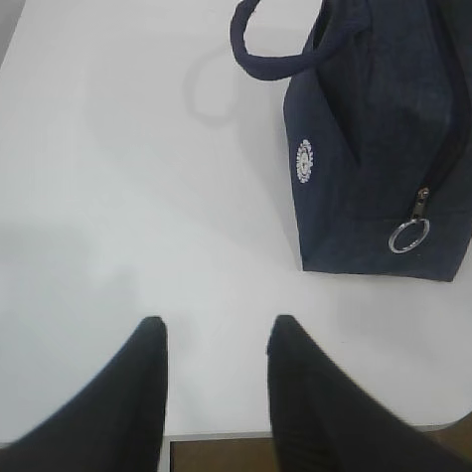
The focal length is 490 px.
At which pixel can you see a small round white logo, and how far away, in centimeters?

column 305, row 160, 39.1 cm

